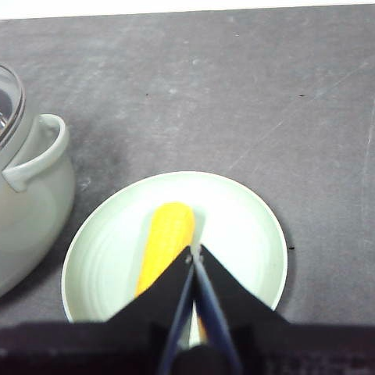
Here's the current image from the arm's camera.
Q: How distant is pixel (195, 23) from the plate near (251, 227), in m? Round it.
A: about 0.50m
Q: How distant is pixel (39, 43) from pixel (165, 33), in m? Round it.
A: about 0.26m
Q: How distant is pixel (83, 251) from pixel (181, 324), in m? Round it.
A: about 0.27m
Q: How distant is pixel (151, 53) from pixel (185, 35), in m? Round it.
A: about 0.08m
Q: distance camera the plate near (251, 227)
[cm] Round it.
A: about 34cm
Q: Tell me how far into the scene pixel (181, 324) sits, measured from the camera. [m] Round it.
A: about 0.09m
